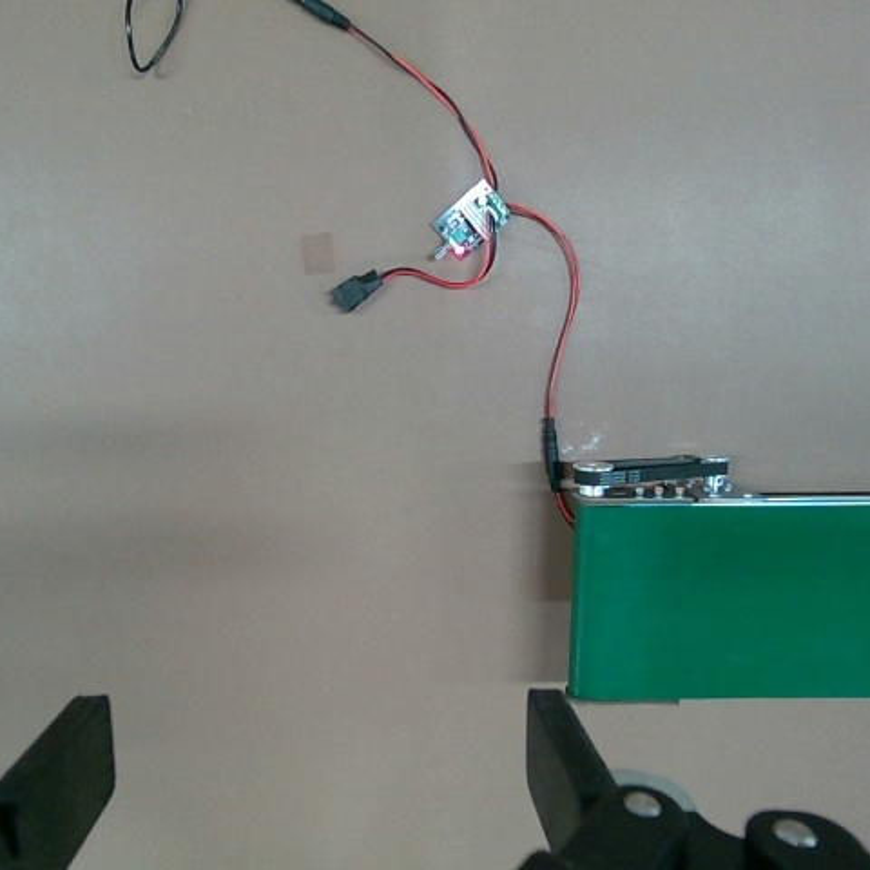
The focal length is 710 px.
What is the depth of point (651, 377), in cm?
54.7
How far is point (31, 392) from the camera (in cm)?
55.5
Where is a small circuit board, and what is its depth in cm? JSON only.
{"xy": [481, 212], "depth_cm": 52.1}
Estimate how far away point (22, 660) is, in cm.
59.3
